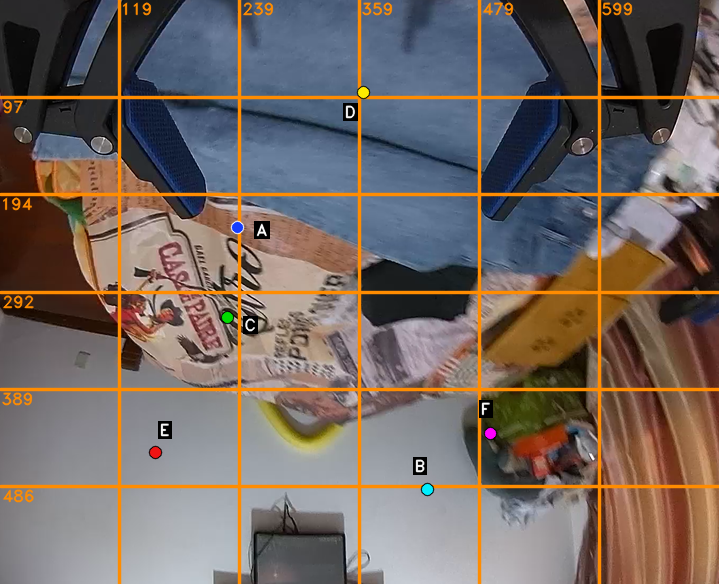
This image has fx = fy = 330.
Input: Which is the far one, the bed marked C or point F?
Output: Point F.
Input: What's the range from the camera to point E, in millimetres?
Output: Roughly 1166 mm.
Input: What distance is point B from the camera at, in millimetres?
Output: Roughly 1425 mm.
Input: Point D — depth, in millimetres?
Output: Roughly 237 mm.
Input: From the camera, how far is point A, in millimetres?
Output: Roughly 384 mm.
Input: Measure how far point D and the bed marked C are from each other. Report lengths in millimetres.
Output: Roughly 454 mm.
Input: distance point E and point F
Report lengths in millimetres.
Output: Roughly 1756 mm.
